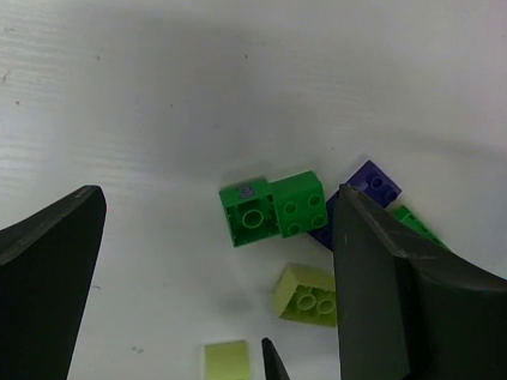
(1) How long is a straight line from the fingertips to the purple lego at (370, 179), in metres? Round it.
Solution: 0.19 m.
